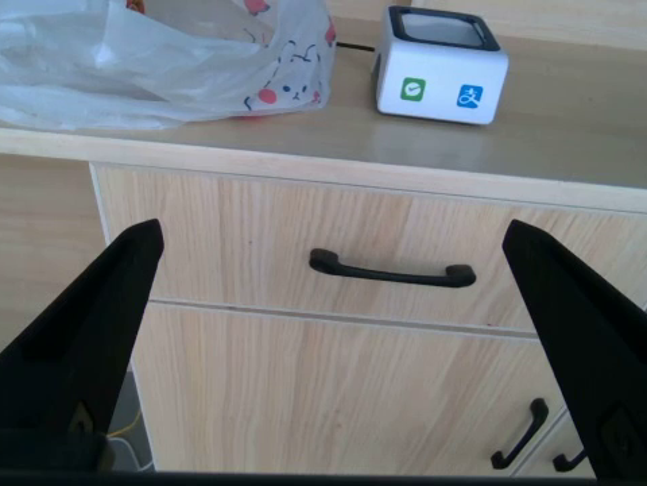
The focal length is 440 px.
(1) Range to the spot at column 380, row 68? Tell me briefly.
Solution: Looks like 360 millimetres.
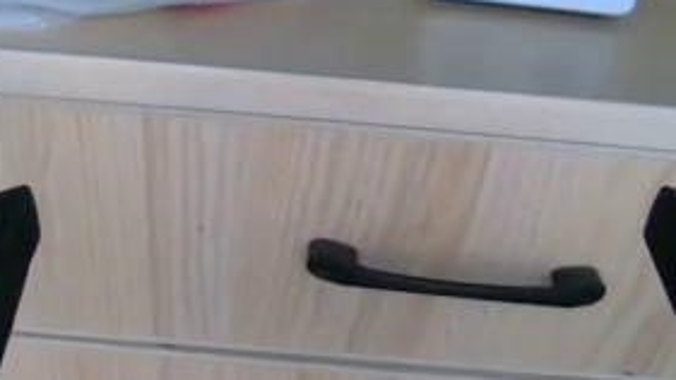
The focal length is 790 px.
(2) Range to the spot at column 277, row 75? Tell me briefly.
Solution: Looks like 296 millimetres.
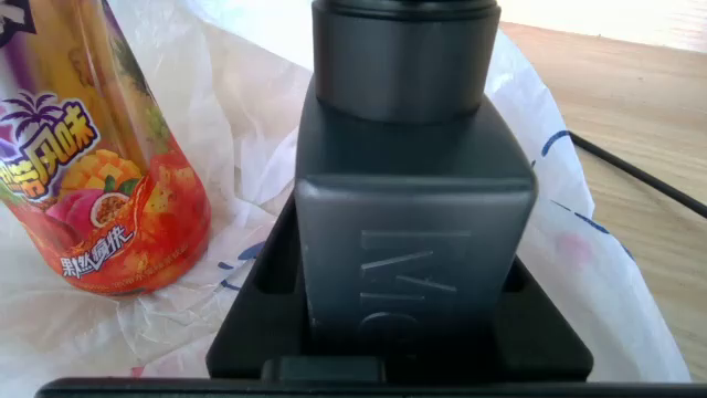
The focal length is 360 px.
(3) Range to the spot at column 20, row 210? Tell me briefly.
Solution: Looks like 115 millimetres.
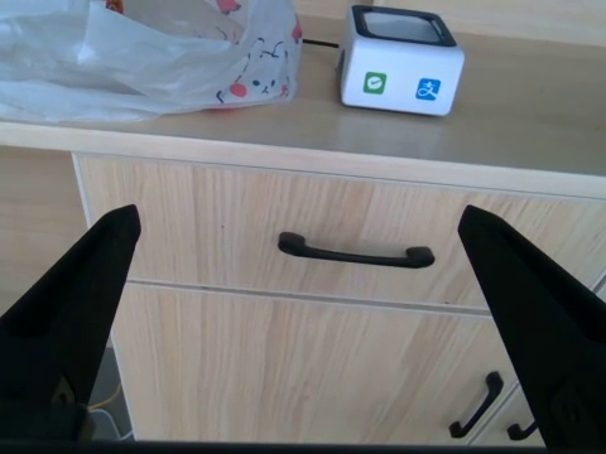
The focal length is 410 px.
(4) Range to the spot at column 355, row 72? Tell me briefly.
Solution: Looks like 344 millimetres.
